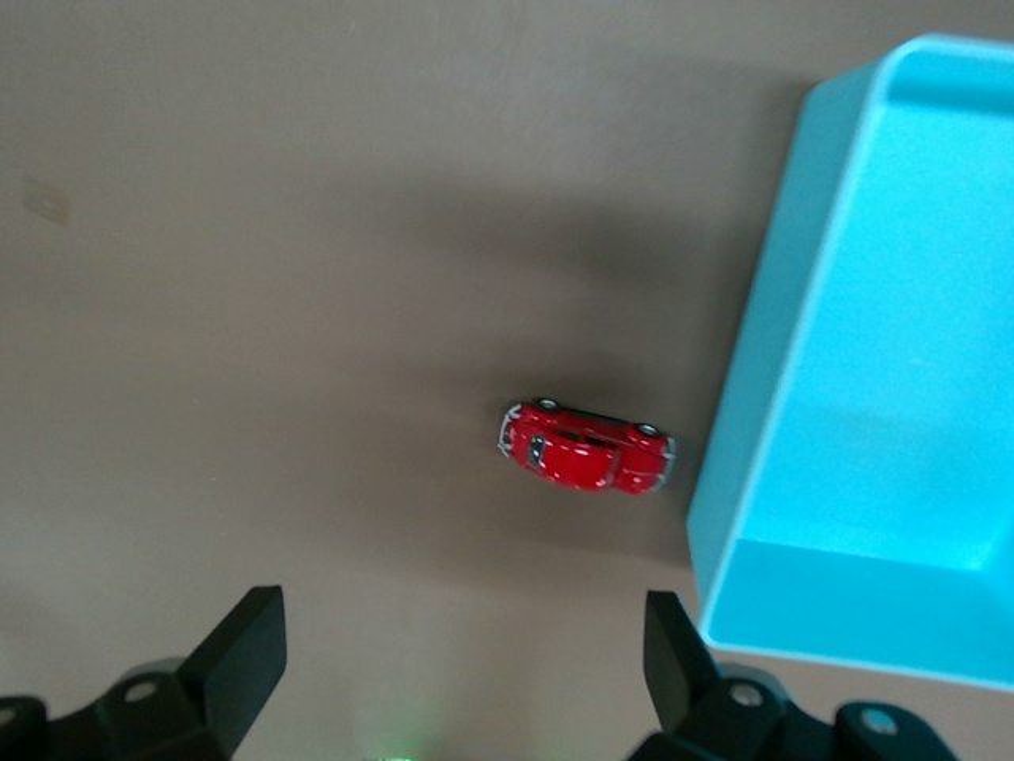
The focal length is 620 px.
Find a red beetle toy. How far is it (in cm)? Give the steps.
Pixel: (579, 451)
Edges: (500, 428), (669, 471)
Apparent span = sqrt((669 - 500)^2 + (471 - 428)^2) = 174 px
Physical span: about 11.1 cm
Depth = focal length * physical span / apparent span = 620 * 11.1 / 174 = 39.6 cm
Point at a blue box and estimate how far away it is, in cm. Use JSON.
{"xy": [853, 506], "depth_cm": 43.2}
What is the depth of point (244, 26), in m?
0.340
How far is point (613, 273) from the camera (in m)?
0.379
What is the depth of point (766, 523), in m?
0.442
